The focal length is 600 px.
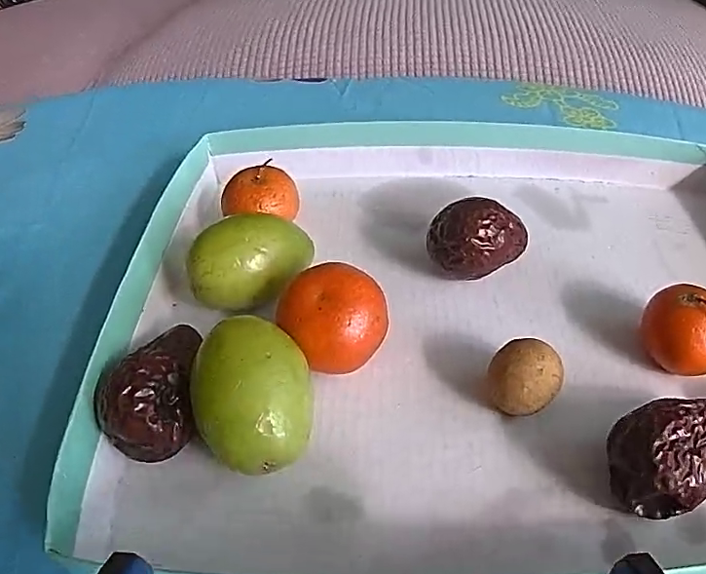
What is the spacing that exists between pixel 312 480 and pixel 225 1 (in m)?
0.581

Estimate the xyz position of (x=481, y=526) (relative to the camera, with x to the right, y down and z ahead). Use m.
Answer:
(0.038, 0.070, 0.162)

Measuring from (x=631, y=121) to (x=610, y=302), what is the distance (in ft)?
0.607

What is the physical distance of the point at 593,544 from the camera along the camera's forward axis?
0.509 feet

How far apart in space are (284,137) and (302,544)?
20.2 cm

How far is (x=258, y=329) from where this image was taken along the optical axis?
0.584 ft

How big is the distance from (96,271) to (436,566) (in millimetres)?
201

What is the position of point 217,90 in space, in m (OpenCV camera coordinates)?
(-0.093, -0.139, 0.393)

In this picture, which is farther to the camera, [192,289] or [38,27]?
[38,27]

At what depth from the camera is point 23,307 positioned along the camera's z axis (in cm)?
24.9

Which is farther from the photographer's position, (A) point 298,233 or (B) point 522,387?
(A) point 298,233

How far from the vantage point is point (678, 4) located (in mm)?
578

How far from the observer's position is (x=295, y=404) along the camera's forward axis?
16.7 cm

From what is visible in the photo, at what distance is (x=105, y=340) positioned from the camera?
19.4cm

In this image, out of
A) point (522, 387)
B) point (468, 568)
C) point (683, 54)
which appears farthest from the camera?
point (683, 54)

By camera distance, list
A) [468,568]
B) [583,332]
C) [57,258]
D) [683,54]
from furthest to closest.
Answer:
[683,54] → [57,258] → [583,332] → [468,568]

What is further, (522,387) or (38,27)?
(38,27)

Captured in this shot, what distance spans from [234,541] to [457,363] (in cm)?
9.8

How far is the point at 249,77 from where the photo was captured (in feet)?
1.481

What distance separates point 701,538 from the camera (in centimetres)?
15.2

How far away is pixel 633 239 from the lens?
0.854 feet

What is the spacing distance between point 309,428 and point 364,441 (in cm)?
2.2

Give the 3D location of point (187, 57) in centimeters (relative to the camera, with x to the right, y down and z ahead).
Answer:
(-14.3, -20.4, 48.1)
